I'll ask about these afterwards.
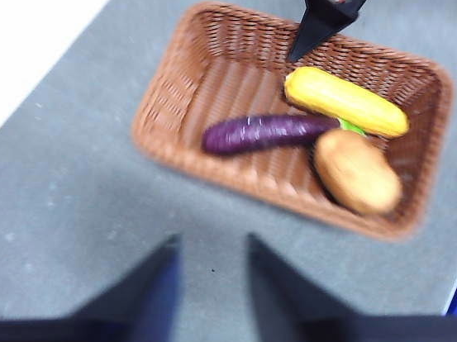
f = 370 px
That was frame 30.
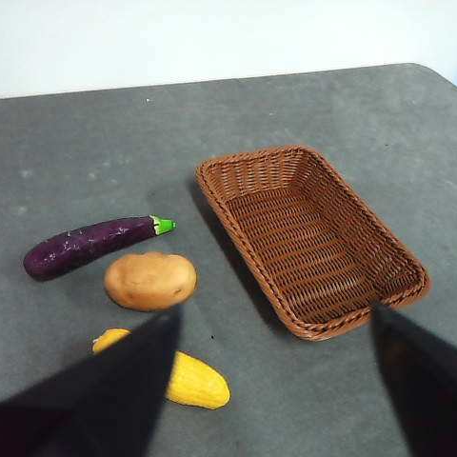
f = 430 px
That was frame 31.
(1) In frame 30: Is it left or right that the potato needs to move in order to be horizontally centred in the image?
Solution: left
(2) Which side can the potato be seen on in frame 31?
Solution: left
